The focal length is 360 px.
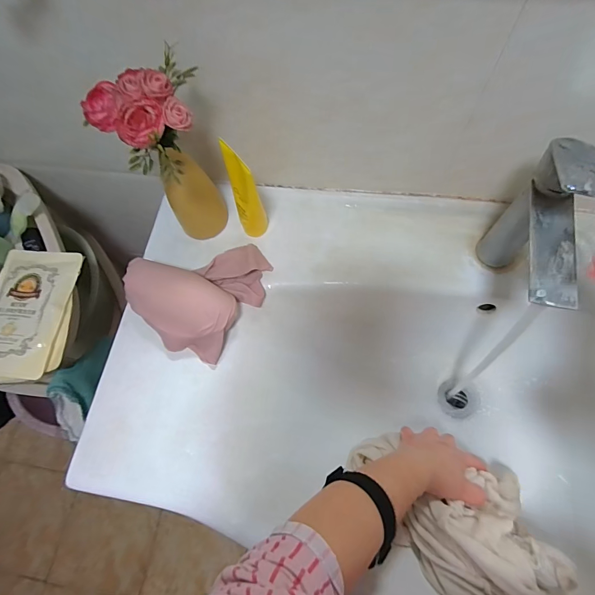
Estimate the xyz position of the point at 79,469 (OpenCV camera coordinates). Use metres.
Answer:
(-0.260, 0.204, 0.427)

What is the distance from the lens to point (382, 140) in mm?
427

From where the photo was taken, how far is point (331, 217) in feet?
1.71

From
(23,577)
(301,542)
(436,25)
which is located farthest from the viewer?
(23,577)

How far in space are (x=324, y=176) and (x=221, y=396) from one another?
33.7cm

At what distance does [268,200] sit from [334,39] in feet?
0.78

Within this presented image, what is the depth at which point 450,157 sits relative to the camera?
1.467 ft

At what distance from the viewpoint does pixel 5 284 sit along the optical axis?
49.0cm

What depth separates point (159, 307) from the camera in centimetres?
45.4

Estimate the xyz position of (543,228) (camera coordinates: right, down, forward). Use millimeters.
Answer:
(239, -67, 348)

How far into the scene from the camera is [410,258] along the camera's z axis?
1.618 ft

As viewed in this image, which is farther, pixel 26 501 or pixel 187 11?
pixel 26 501

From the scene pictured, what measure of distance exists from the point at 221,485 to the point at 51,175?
2.063 ft

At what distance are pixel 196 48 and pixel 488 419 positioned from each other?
635 mm

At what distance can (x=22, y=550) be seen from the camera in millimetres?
1164

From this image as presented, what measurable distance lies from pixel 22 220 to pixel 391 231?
55.9 centimetres

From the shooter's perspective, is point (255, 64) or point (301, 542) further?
point (255, 64)

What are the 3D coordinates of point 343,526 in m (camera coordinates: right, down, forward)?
(0.038, 0.190, 0.298)

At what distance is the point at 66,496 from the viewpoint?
119.8 centimetres

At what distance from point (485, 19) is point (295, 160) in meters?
0.25

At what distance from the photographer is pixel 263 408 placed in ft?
1.54

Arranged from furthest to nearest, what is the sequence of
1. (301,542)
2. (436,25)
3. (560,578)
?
1. (560,578)
2. (436,25)
3. (301,542)

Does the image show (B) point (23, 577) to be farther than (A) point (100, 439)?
Yes
